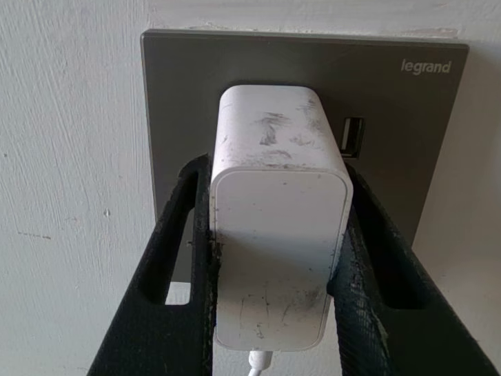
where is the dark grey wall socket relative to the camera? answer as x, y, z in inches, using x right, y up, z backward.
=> (1.8, 1.2, -5.0)
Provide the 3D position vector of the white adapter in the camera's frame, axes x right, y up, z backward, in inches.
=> (0.4, 0.1, -3.6)
